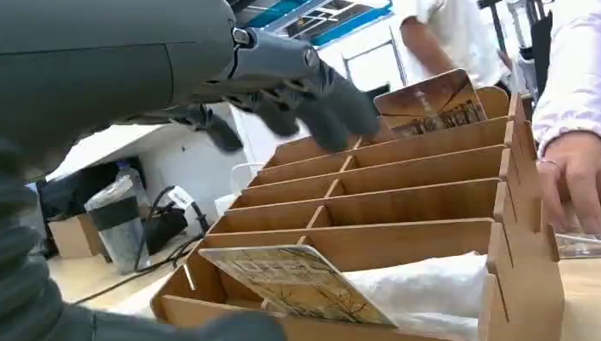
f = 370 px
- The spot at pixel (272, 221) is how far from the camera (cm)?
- 23.9 centimeters
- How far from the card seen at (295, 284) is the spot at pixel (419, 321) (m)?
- 0.052 meters
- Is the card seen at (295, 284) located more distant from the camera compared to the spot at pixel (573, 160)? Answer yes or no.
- no
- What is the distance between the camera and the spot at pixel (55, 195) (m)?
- 0.967 meters
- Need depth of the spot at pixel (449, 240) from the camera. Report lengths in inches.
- 6.1 inches
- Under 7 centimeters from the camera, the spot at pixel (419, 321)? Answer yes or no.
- no
